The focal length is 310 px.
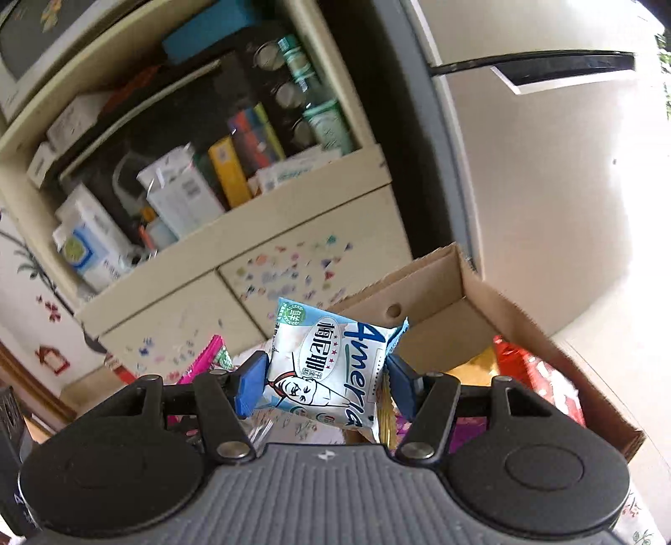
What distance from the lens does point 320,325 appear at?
0.458 feet

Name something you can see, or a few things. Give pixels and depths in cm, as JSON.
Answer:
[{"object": "white fridge", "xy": [545, 189], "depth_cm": 33.6}, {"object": "cardboard box", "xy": [482, 302], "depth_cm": 32.2}]

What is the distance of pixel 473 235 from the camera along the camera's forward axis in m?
0.371

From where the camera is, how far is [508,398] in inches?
2.93

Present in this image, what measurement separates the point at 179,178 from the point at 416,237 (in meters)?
0.375

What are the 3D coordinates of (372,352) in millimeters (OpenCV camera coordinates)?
(20, 28, 129)

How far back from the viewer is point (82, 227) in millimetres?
352

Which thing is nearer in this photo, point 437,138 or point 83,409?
point 437,138

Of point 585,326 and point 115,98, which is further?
point 585,326

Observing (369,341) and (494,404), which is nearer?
(494,404)

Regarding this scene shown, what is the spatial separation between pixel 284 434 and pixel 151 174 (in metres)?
0.354

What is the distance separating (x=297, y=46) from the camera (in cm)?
32.4

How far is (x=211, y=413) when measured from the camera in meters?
0.069

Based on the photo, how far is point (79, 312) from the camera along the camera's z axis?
0.391m

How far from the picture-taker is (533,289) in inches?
17.15

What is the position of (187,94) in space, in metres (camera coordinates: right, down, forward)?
(-0.197, -0.275, 0.352)

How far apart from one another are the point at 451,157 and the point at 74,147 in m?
0.554

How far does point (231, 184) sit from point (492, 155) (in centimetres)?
32.9
